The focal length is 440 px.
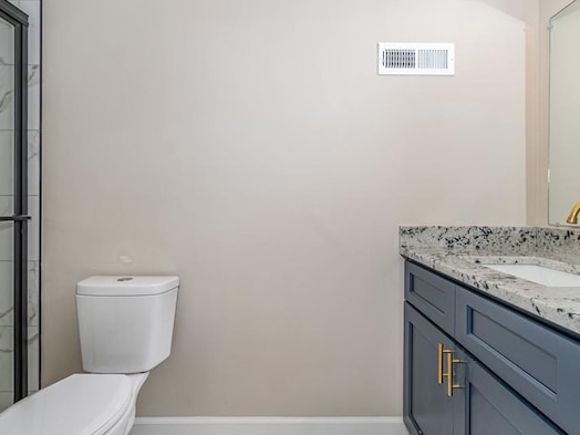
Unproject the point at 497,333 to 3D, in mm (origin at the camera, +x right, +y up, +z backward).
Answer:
(502, -281, -1053)

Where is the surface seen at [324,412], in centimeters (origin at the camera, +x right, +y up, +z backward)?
(15, -85, -193)

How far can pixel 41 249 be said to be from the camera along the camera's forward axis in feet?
6.30

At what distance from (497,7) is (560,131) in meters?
0.62

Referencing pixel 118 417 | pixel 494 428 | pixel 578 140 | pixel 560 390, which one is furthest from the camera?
pixel 578 140

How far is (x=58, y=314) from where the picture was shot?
6.33 feet

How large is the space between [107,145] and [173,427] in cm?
124

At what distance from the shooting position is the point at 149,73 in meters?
1.90

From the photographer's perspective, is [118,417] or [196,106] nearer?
[118,417]

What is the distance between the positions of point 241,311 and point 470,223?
1.07 meters

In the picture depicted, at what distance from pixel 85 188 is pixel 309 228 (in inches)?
38.2

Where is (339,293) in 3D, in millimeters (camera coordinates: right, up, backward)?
(216, -333, -1923)

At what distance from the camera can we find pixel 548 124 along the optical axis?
1807mm

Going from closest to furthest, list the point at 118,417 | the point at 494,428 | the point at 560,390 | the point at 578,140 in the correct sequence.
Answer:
1. the point at 560,390
2. the point at 494,428
3. the point at 118,417
4. the point at 578,140

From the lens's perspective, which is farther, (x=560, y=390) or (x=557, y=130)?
(x=557, y=130)

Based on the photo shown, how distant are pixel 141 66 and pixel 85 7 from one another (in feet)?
1.14

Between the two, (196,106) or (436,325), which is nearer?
(436,325)

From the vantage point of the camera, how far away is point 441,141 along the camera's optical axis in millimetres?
1902

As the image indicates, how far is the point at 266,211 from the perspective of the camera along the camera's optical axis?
1909mm

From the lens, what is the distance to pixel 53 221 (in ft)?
6.29

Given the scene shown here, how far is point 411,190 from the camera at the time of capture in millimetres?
1906

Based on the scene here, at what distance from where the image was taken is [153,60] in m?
1.90

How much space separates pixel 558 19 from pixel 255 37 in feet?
4.09
